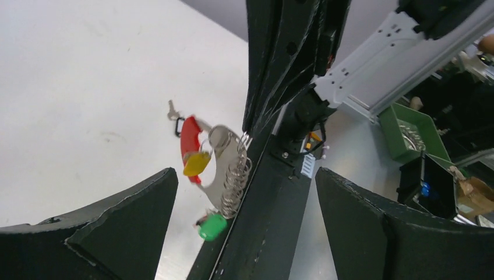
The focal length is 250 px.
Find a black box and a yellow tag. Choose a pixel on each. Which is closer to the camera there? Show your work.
Black box: at (434, 186), depth ≈ 73.5 cm
Yellow tag: at (196, 164), depth ≈ 25.5 cm
Depths: 25.5 < 73.5
Closer: yellow tag
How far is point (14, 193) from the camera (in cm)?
35.3
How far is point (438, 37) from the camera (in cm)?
39.6
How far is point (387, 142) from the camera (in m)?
0.79
